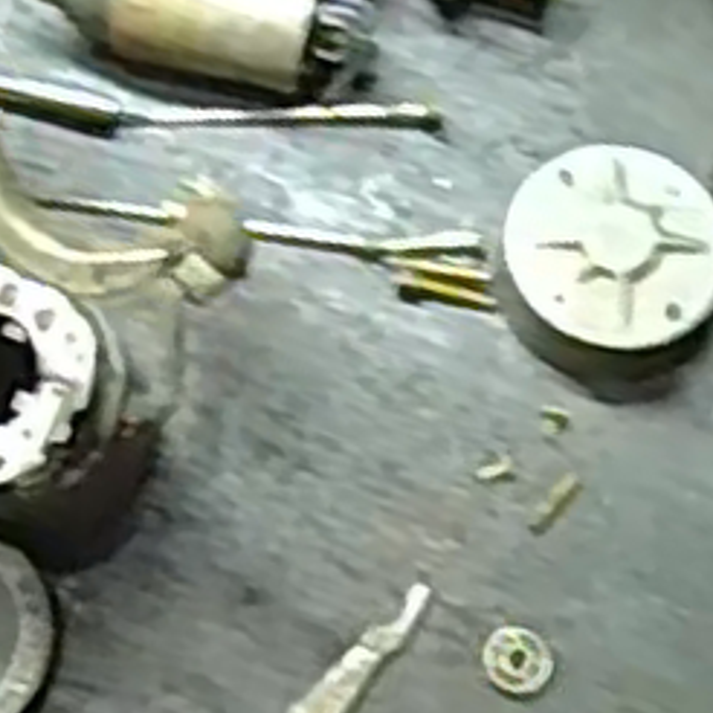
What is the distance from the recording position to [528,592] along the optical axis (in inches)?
25.92

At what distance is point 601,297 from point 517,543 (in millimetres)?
95

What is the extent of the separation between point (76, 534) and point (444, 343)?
15.6cm

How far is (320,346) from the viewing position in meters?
0.681

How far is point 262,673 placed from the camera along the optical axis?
649mm

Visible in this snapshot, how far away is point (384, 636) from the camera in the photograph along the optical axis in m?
0.650

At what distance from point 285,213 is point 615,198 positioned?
5.08 inches

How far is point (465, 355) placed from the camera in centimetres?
68.5

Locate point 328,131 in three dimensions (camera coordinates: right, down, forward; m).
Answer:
(-0.011, -0.089, 0.706)

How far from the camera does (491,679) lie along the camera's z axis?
25.29 inches

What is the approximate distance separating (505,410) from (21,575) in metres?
0.189

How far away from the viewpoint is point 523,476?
66.6 centimetres

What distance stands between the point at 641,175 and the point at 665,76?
0.080 metres

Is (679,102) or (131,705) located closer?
(131,705)

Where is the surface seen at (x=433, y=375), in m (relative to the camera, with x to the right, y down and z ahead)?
(0.029, 0.007, 0.683)

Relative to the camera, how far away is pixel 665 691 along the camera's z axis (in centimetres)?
64.6

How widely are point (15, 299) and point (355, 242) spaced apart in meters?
0.166

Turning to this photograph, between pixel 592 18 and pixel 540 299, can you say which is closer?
pixel 540 299

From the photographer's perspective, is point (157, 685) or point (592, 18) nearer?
point (157, 685)

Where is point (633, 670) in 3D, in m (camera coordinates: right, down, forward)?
(0.097, 0.111, 0.648)

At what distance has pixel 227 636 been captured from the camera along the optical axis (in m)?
0.658
